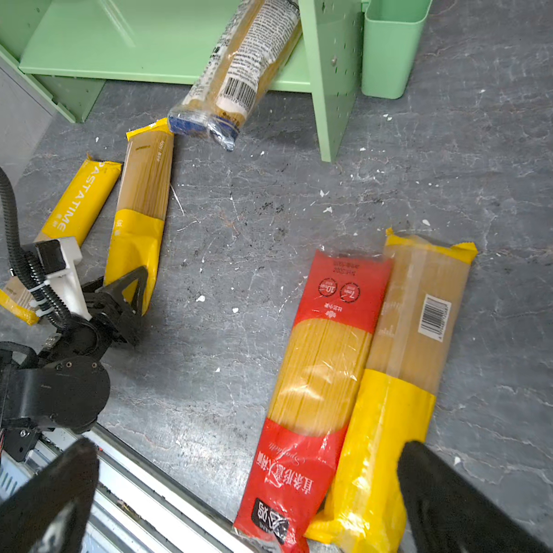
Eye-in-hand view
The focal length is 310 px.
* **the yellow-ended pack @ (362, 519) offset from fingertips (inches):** right by 3.6 / down by 7.7 / forward by 3.3
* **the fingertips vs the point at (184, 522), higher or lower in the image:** higher
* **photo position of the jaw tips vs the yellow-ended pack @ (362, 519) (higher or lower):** higher
